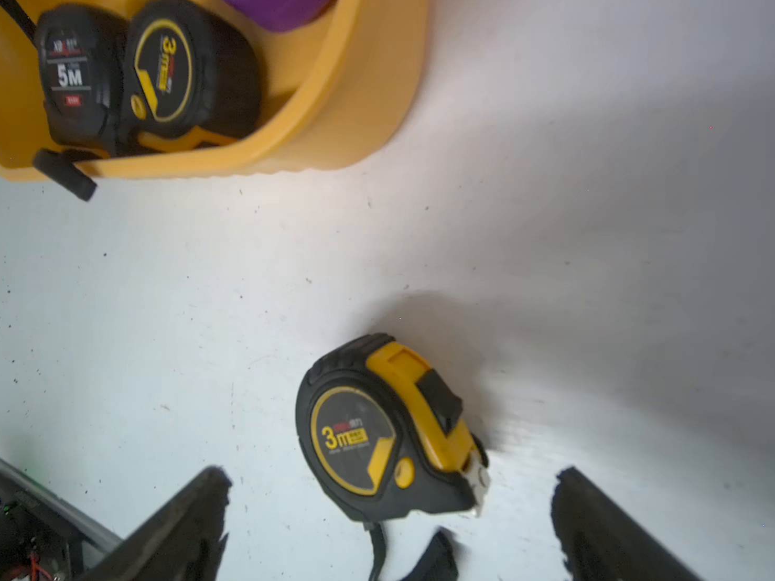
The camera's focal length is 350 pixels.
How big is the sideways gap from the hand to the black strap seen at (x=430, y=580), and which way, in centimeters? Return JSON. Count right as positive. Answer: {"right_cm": 2.0}
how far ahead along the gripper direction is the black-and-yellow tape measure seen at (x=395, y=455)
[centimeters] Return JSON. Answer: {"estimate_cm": 2.1}
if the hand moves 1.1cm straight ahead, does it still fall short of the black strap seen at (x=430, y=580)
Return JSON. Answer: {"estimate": true}
